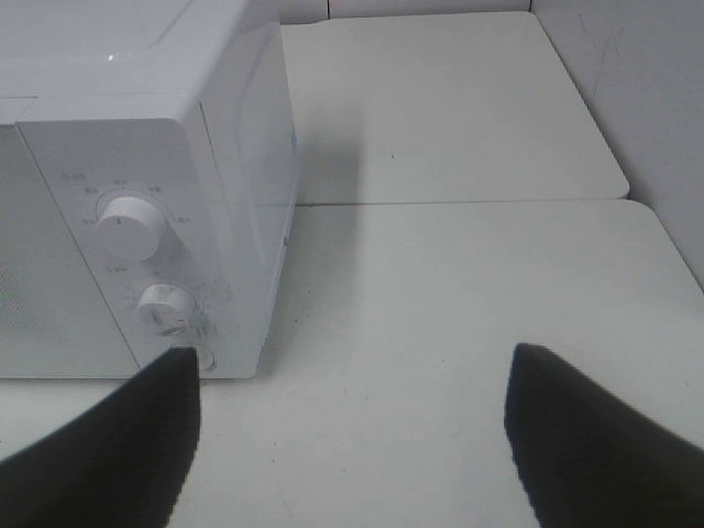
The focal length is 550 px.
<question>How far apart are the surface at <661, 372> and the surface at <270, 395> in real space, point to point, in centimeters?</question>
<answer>About 32.2 cm.</answer>
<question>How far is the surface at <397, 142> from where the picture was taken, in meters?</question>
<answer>Looks like 0.739 m.</answer>
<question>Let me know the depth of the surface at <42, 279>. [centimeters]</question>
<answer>Estimated at 38.2 cm.</answer>
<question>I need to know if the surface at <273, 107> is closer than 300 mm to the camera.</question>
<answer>No.</answer>
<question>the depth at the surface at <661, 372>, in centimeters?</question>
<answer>Approximately 45.4 cm.</answer>
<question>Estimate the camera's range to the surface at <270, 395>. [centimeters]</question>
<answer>45.6 cm.</answer>
